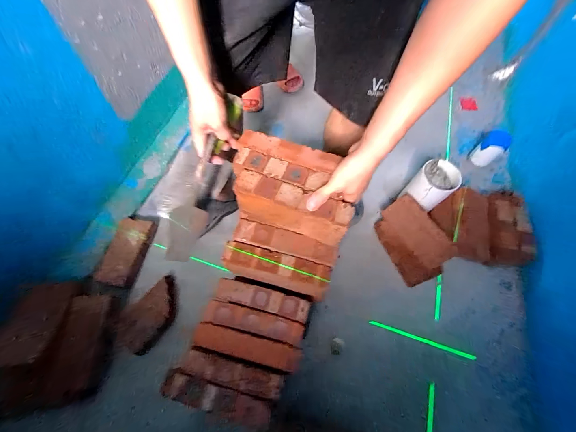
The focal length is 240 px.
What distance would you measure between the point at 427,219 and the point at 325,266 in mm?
385

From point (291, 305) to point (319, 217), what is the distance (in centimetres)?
22.9

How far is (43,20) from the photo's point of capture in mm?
515

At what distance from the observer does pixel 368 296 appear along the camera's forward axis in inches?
29.18

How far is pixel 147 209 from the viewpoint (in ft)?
2.611

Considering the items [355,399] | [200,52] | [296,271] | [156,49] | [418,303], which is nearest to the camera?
[200,52]

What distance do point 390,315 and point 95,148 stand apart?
982 mm

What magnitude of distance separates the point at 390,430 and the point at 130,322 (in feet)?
2.303

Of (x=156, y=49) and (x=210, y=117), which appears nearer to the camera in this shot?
(x=210, y=117)

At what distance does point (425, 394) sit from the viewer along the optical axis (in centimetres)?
61.5

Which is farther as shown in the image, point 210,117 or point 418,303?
point 418,303

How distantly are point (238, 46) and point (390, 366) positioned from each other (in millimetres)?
835

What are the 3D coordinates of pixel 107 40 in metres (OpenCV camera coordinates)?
(-0.474, -0.461, 0.636)

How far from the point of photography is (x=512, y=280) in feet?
2.173

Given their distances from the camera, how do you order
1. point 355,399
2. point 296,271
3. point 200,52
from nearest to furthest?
point 200,52
point 296,271
point 355,399

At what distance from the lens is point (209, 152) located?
17.43 inches

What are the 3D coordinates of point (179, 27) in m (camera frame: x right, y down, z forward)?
(-0.148, -0.258, 0.331)

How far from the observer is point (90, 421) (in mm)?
515

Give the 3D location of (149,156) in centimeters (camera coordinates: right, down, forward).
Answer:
(-48.0, -20.7, 83.7)

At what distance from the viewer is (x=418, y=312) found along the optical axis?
696 millimetres

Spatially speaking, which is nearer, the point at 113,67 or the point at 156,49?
the point at 113,67

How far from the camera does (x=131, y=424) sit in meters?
0.555

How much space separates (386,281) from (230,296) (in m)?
0.489
